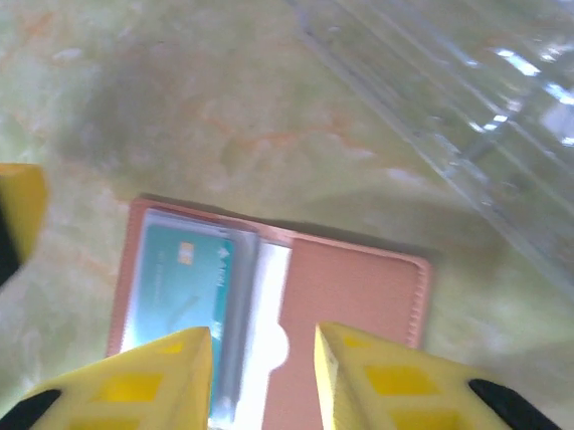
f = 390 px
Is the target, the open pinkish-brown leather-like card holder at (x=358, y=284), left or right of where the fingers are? Right
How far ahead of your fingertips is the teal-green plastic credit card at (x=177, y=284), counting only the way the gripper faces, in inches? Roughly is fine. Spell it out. Four inches
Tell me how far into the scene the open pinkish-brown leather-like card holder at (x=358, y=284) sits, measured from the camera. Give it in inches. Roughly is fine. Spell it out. Seven inches
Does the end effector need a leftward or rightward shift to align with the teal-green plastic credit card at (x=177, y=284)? Left
